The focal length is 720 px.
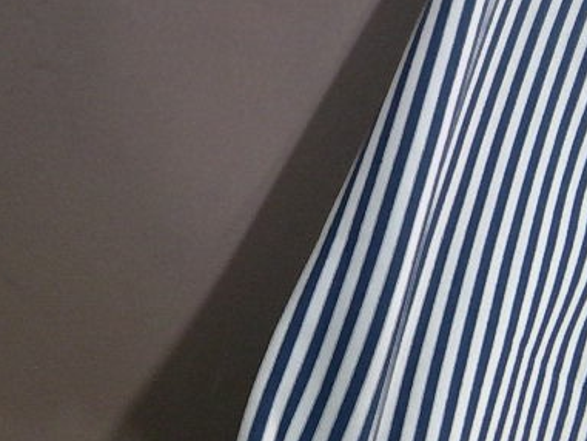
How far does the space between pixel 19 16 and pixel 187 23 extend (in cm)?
5.2

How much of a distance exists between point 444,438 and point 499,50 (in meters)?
0.123

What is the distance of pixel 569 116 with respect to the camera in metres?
0.245

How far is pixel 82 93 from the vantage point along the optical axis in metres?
0.221

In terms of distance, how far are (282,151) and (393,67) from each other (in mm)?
45

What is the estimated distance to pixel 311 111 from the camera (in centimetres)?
23.1

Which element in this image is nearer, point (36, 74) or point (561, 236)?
point (36, 74)

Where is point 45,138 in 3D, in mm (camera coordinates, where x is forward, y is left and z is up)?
(218, 77, 26)

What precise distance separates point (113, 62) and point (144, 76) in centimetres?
1.0

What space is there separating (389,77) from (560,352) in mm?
105

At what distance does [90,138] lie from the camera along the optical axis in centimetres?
22.0

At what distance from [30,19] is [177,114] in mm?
55

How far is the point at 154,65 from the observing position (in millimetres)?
226

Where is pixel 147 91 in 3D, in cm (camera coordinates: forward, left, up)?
(22.5, 4.6, 4.0)

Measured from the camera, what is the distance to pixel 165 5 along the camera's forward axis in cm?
22.9

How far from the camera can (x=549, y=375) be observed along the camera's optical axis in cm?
23.8

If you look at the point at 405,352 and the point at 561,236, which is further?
the point at 561,236

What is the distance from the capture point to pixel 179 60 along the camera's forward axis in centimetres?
22.8

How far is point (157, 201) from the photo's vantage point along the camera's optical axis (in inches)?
8.72

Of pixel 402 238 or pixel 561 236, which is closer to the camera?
pixel 402 238

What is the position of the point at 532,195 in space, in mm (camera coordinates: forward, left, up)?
(238, -76, 8)
